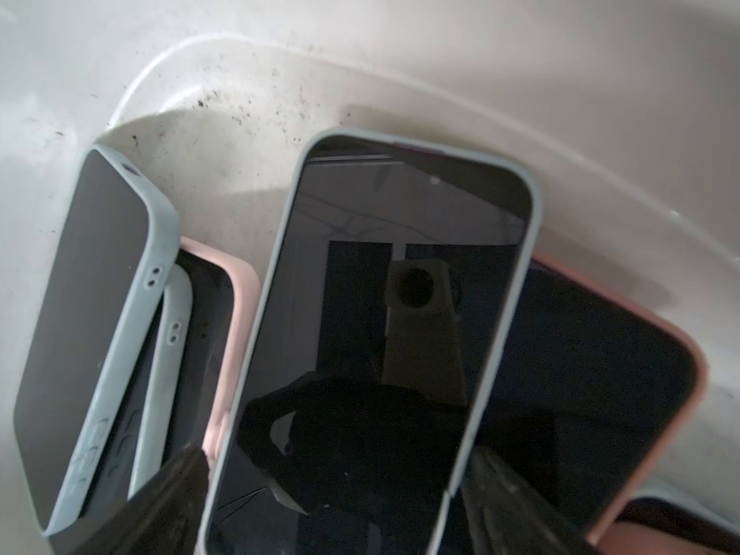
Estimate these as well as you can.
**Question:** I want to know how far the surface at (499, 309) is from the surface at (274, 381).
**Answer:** Roughly 7.3 cm.

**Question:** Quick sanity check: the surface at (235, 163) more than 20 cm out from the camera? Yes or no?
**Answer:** No.

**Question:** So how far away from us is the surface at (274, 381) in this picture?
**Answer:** Roughly 10.2 cm.

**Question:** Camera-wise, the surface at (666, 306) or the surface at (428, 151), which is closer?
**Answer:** The surface at (428, 151).

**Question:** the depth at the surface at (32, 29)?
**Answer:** Roughly 9.6 cm.

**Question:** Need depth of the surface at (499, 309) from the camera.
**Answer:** Roughly 9.1 cm.

